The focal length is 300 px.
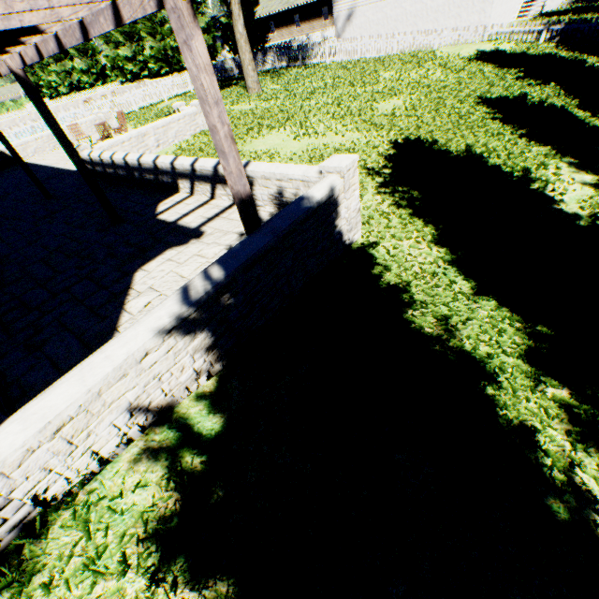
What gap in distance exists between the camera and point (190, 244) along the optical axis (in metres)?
5.51

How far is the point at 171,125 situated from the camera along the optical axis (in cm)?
1184

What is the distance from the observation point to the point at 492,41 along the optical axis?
15789mm

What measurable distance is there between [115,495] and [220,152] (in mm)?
3377

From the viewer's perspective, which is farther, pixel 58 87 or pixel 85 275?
pixel 58 87

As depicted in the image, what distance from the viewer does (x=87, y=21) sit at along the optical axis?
3188 millimetres

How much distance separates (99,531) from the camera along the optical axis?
2396 mm

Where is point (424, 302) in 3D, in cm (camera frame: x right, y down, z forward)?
(186, 5, 445)

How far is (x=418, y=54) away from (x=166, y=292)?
20454 mm

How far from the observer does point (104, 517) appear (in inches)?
97.8

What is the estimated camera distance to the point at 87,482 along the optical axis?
2.68m

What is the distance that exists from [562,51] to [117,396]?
70.8ft

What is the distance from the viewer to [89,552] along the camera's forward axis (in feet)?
7.45

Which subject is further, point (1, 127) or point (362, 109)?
point (1, 127)

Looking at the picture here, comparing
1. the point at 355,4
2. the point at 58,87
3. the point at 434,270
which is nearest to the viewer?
the point at 434,270

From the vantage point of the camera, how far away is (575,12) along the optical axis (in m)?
17.5

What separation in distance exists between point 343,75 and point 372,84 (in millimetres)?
3736

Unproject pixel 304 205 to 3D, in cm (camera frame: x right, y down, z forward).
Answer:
(7, -125, 399)

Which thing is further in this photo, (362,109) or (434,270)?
(362,109)

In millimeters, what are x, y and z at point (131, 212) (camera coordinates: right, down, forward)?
(-4080, -2102, 7273)

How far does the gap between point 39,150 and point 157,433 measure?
20.8m

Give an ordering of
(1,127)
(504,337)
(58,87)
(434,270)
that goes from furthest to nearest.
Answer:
(58,87)
(1,127)
(434,270)
(504,337)

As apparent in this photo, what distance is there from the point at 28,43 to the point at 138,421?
16.8ft
